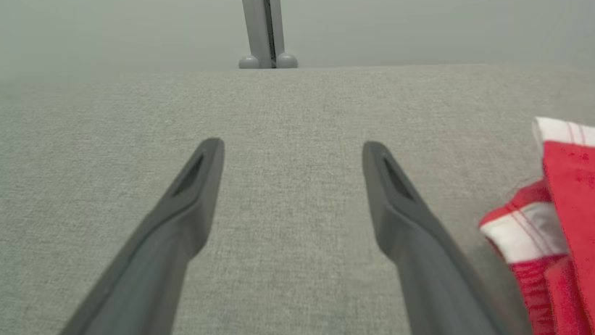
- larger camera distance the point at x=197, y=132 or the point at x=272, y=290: the point at x=197, y=132
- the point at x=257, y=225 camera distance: 20.2cm
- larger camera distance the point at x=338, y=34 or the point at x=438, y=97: the point at x=338, y=34
